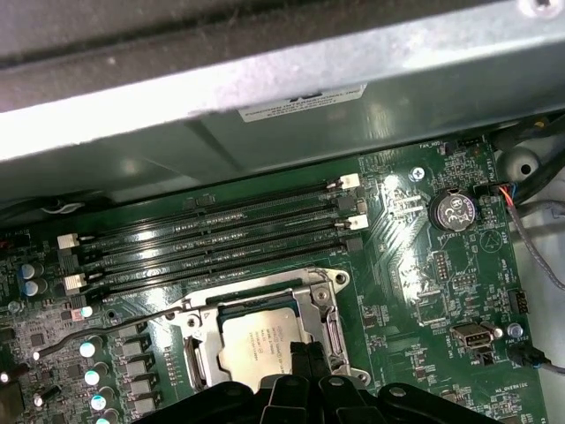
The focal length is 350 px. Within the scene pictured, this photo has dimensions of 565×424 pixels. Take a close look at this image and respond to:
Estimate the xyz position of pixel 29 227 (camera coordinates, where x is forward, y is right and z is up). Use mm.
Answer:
(188, -137, -6)

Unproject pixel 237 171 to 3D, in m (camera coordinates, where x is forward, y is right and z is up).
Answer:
(0.171, -0.022, 0.022)

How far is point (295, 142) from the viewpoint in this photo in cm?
12.9

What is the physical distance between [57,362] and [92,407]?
0.102 ft

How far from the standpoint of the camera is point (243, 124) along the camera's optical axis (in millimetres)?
92

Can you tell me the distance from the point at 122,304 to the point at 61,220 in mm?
56

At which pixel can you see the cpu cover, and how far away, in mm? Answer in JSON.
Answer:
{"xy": [322, 298], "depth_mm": 182}

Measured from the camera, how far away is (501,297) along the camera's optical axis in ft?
0.62

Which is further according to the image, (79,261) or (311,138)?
(79,261)

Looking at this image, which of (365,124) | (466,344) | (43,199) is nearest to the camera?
(365,124)

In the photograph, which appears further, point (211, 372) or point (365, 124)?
point (211, 372)

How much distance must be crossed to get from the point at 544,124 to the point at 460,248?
7.1 cm

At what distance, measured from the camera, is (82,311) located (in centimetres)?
18.1

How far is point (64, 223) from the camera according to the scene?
0.618 feet

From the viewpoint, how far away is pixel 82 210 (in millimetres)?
187

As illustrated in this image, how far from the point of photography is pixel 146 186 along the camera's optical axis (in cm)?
18.0

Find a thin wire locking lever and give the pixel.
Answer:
[132, 321]

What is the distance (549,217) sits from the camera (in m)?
0.20

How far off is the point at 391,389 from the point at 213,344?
10.4 centimetres
